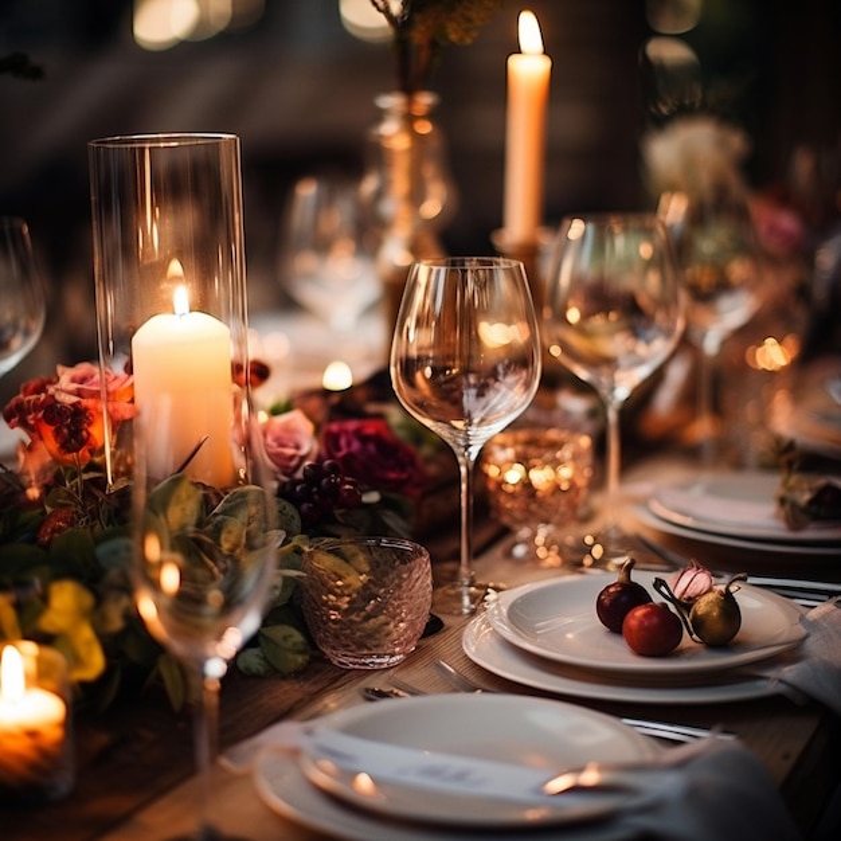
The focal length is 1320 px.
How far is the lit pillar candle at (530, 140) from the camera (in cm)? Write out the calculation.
Opposite edges: (530, 10), (524, 241)
Real size: about 31.6 cm
Size in the image = sqrt((530 - 524)^2 + (241 - 10)^2) = 231 px
Distance from the camera = focal length * real size / size in the image = 1320 * 31.6 / 231 = 180.6 cm
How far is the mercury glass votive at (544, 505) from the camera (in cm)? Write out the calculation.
Opposite edges: (547, 427), (547, 565)
Real size: about 15.0 cm
Size in the image = 565 - 427 = 138 px
Distance from the camera = focal length * real size / size in the image = 1320 * 15.0 / 138 = 143.5 cm
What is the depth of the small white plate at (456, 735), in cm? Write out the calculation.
Opposite edges: (298, 756), (656, 756)
Real size: about 23.8 cm
Size in the image = 656 - 298 = 358 px
Distance from the camera = focal length * real size / size in the image = 1320 * 23.8 / 358 = 87.8 cm
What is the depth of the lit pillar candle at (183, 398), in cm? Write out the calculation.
Opposite edges: (184, 288), (191, 478)
Real size: about 16.8 cm
Size in the image = sqrt((191 - 184)^2 + (478 - 288)^2) = 190 px
Distance from the camera = focal length * real size / size in the image = 1320 * 16.8 / 190 = 116.7 cm
